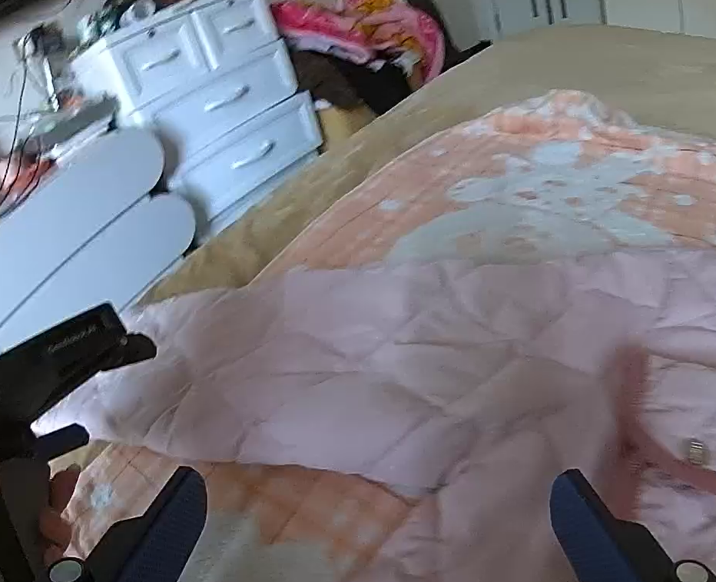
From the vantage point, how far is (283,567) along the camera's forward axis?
22.6cm

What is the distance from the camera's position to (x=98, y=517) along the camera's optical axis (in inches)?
10.86

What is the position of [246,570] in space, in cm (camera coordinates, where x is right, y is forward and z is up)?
(-6.5, 22.8, -15.5)

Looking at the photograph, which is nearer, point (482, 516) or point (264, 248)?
point (482, 516)

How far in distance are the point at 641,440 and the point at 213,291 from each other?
0.35 metres

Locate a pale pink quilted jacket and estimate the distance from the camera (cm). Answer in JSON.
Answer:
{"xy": [536, 398], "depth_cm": 23.7}

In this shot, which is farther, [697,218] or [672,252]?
[697,218]

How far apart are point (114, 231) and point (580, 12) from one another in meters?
2.78

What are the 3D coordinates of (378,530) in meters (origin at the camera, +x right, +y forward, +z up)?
(0.010, 0.232, -0.129)

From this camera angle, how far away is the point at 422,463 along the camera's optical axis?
225 mm

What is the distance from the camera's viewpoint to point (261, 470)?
28.0 cm

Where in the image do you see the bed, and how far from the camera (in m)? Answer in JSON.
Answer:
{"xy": [652, 66], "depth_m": 0.754}

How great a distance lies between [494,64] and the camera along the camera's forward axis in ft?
2.94

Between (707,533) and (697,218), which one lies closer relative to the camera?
(707,533)

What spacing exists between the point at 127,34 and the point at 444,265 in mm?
1101

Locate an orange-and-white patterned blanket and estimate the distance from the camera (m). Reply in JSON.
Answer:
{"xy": [536, 182], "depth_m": 0.458}

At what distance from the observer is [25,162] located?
38.51 inches

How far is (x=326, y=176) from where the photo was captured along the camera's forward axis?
1.982 feet

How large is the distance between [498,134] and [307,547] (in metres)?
0.51

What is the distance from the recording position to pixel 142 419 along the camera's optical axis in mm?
315
